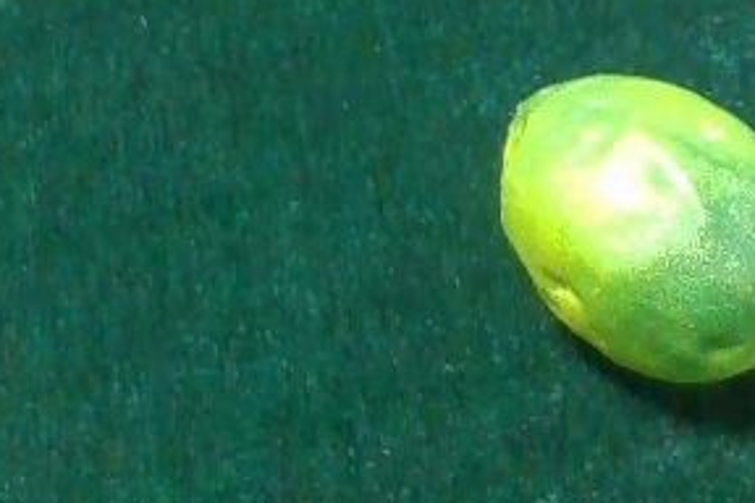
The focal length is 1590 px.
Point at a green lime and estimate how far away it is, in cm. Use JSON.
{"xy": [664, 234], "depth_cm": 35.3}
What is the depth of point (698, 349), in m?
0.360
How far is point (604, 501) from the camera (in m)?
0.380
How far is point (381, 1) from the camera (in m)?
0.467
